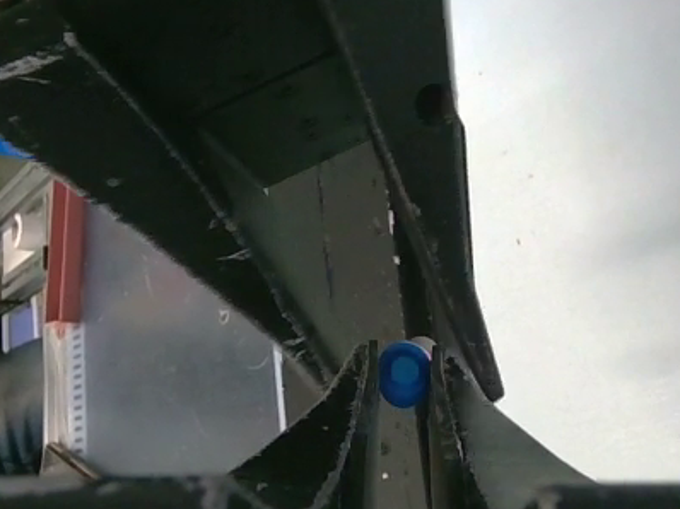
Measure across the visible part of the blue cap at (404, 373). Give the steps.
Real span ~ 1.3 cm
Opposite edges: (404, 342), (404, 407)
Apparent span = 407 - 342 = 65 px
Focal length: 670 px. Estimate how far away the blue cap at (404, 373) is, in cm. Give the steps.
Distance = focal length * real span / apparent span = 670 * 1.3 / 65 = 13.4 cm
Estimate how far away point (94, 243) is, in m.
0.719
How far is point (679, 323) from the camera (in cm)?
29.2
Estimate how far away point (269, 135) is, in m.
0.160
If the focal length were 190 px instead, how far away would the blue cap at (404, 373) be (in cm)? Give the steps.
Distance = focal length * real span / apparent span = 190 * 1.3 / 65 = 3.8 cm
